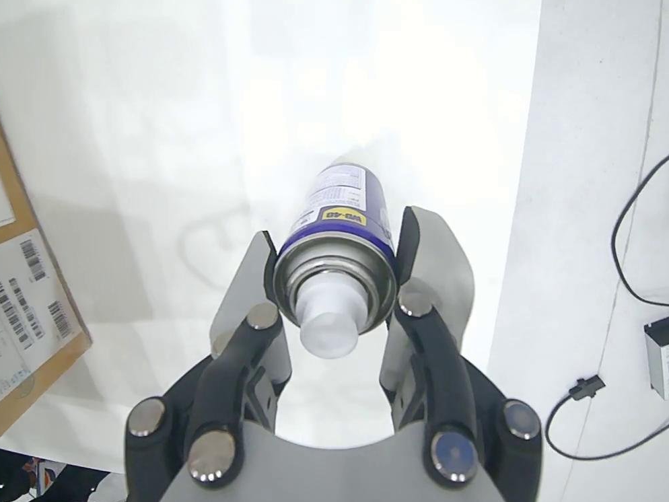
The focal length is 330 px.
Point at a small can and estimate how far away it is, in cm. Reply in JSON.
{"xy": [341, 230], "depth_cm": 9.8}
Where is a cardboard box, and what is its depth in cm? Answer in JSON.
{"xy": [6, 329], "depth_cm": 21.8}
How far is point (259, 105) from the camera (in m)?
0.193
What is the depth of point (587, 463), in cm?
104.1
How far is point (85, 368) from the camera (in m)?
0.315
